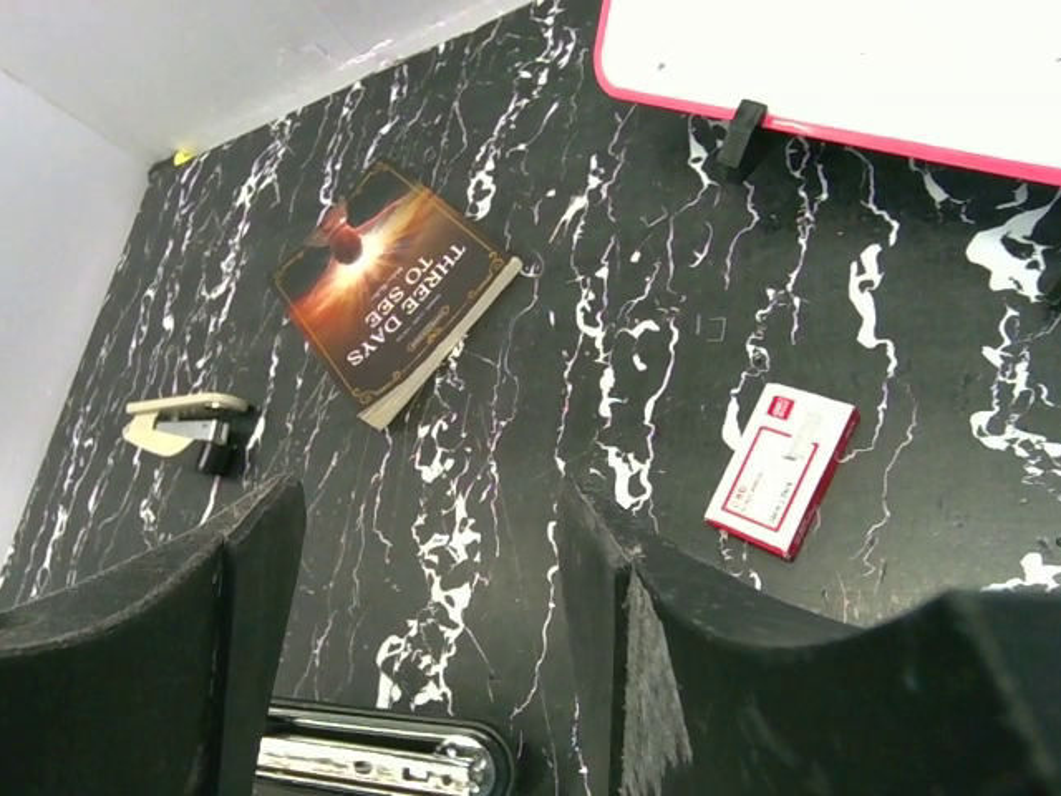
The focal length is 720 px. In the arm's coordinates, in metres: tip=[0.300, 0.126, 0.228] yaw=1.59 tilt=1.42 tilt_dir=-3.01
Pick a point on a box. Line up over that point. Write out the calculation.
Box: pixel (801, 423)
Where the gripper would land: (750, 643)
Error right in the image: about 0.044 m
Error up in the image: about 0.086 m
Image right, in the arm's axes = (cos(yaw), sin(yaw)) = (cos(1.59), sin(1.59)) = (-0.019, 1.000)
Image up, in the arm's axes = (-sin(yaw), cos(yaw)) = (-1.000, -0.019)
Move = error right * image right + error up * image up = 0.044 * (-0.019, 1.000) + 0.086 * (-1.000, -0.019) = (-0.087, 0.042) m
Target = tip + move = (0.300, 0.126) + (-0.087, 0.042) = (0.213, 0.168) m
Distance to move = sqrt((-0.087)^2 + 0.042^2) = 0.097 m
Lined up already (within 0.02 m)? 0.097 >= 0.02, so no
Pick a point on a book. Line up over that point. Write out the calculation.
Book: pixel (397, 274)
Where the gripper would land: (750, 643)
Error right in the image: about -0.191 m
Error up in the image: about 0.280 m
Image right, in the arm's axes = (cos(yaw), sin(yaw)) = (cos(1.59), sin(1.59)) = (-0.019, 1.000)
Image up, in the arm's axes = (-sin(yaw), cos(yaw)) = (-1.000, -0.019)
Move = error right * image right + error up * image up = -0.191 * (-0.019, 1.000) + 0.280 * (-1.000, -0.019) = (-0.276, -0.196) m
Target = tip + move = (0.300, 0.126) + (-0.276, -0.196) = (0.024, -0.070) m
Distance to move = sqrt((-0.276)^2 + (-0.196)^2) = 0.339 m
Lined up already (within 0.02 m)? 0.339 >= 0.02, so no
